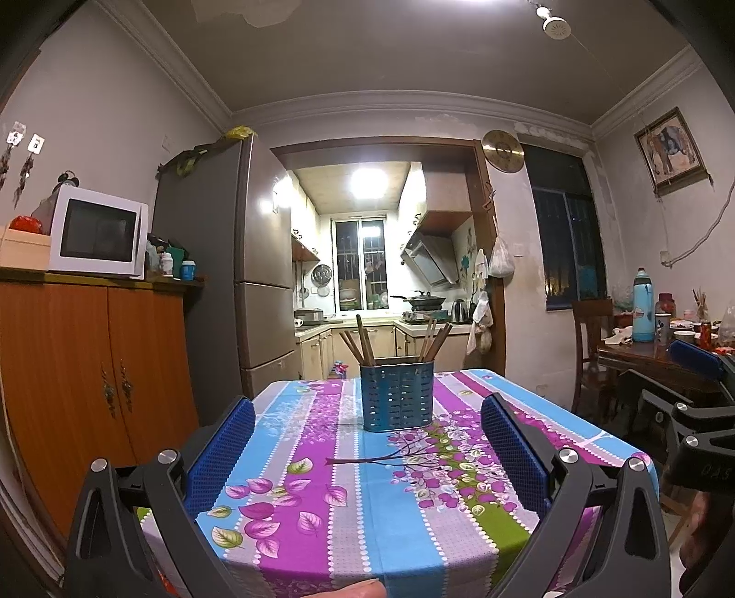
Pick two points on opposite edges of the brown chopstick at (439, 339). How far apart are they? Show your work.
Physical size ≈ 8.7 cm
Endpoints: (427, 361), (449, 323)
Size in pixels = √((449 - 427)² + (361 - 323)²) = 44 px
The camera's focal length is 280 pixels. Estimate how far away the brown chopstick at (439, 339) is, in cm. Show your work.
Depth = focal length × physical size / size in pixels = 280 × 8.7 / 44 = 55.4 cm
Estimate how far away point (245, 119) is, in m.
1.644
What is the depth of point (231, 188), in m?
1.043
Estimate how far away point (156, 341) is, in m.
0.792
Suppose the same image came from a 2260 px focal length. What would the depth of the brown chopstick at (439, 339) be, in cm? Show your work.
Depth = focal length × physical size / size in pixels = 2260 × 8.7 / 44 = 446.9 cm
